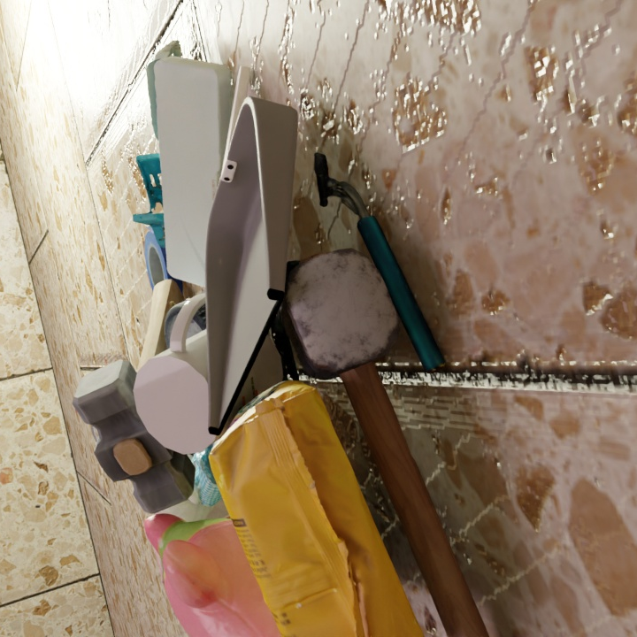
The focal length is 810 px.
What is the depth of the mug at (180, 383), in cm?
60.5
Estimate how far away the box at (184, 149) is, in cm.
71.7
